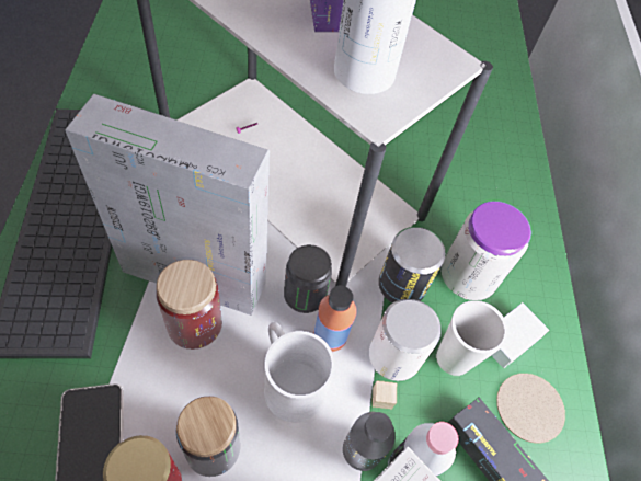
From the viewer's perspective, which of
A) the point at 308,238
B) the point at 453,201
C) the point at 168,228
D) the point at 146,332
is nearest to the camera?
the point at 168,228

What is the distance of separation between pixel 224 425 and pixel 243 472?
125 mm

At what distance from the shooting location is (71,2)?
250.0cm

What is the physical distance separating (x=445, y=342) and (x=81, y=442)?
470mm

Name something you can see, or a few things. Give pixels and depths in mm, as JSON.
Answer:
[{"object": "jar", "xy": [208, 435], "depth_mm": 611}, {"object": "box", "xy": [176, 195], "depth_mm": 618}, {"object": "coaster", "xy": [530, 408], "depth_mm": 780}]

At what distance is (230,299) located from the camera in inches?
31.28

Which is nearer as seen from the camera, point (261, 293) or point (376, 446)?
point (376, 446)

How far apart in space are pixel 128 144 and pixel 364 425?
0.394 m

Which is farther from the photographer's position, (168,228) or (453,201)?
(453,201)

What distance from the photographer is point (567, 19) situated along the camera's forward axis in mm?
1266

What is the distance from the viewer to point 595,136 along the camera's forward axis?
1087 mm

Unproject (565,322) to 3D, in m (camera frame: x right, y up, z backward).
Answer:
(0.371, -0.124, -0.860)

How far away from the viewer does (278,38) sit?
658 mm

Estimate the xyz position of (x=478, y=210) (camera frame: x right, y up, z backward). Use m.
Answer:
(0.215, 0.040, -0.776)

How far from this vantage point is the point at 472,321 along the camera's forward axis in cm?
76.8

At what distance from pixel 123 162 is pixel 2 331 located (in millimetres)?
329

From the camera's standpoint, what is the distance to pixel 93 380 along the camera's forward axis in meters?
0.750

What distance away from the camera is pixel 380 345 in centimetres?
73.4
